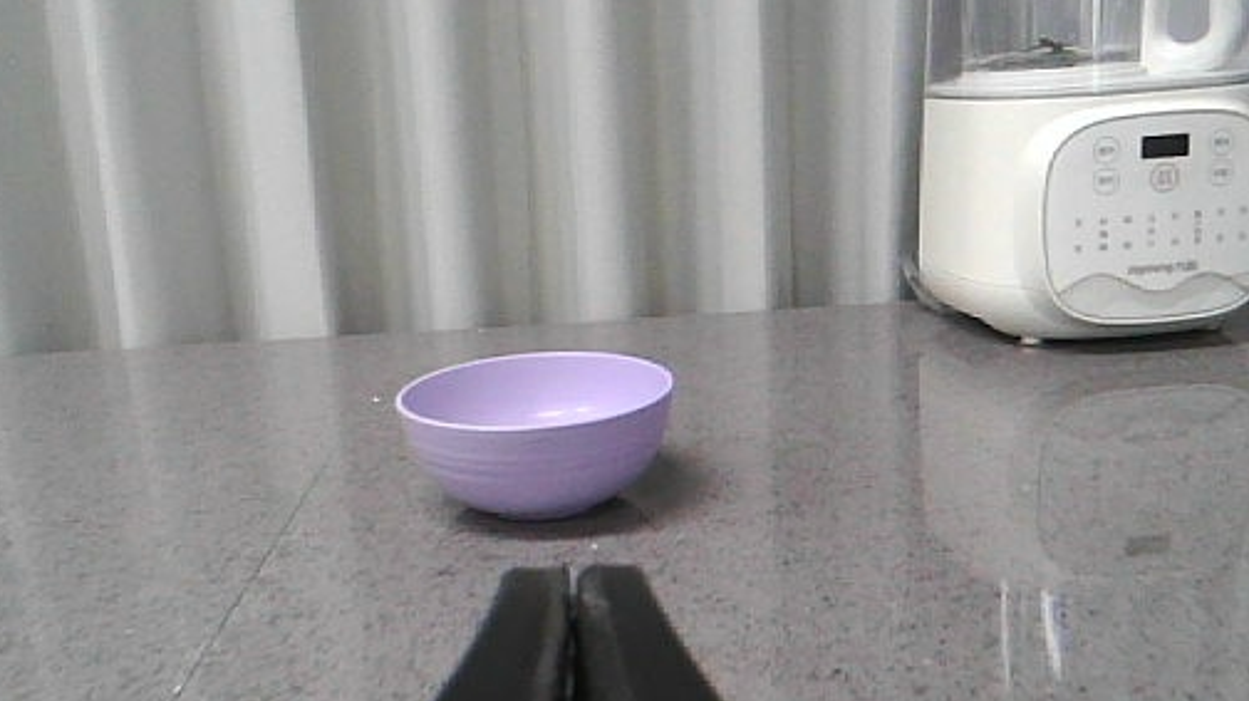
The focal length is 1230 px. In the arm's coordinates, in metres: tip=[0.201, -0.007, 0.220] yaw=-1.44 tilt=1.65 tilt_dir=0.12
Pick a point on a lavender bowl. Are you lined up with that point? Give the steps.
Lavender bowl: pixel (536, 437)
Spot straight below the gripper: below the image
Offset right in the image ~ -0.021 m
Offset up in the image ~ 0.389 m
Image right, in the arm's axes = (cos(yaw), sin(yaw)) = (cos(-1.44), sin(-1.44)) = (0.130, -0.991)
Image up, in the arm's axes = (-sin(yaw), cos(yaw)) = (0.991, 0.130)
Move = offset right * image right + offset up * image up = -0.021 * (0.130, -0.991) + 0.389 * (0.991, 0.130) = (0.383, 0.071) m
Target = tip + move = (0.201, -0.007) + (0.383, 0.071) = (0.584, 0.064) m
Length of the move = sqrt(0.383**2 + 0.071**2) = 0.390 m
Lined up (within 0.02 m)? 0.390 >= 0.02, so no
